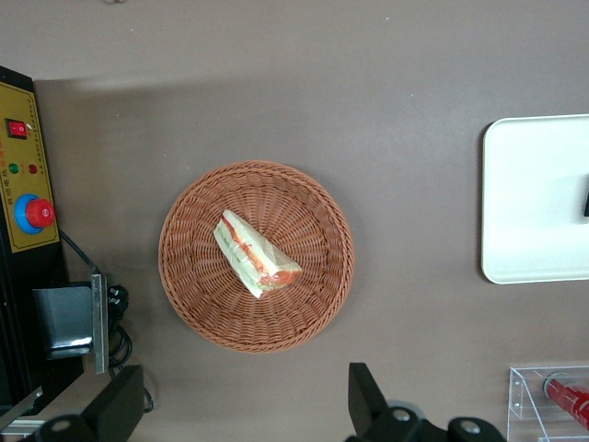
(1) Please verify whether the lens is less than 30 centimetres from the surface at 477,40.
Solution: Nope.
(2) Point to the basket, then give the depth in centimetres.
Solution: 304,203, 56 centimetres
(3) the depth at the tray at pixel 535,212 in centimetres? Round it.
Solution: Somewhere near 57 centimetres.
(4) camera to the surface at 392,230 distance pls
I need it in centimetres. Round it.
Solution: Estimated at 58 centimetres.
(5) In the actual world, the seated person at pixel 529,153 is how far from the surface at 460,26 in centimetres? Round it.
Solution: I don't see the seated person anywhere in the frame.
(6) Where in the image can you see a sandwich?
Solution: 255,254
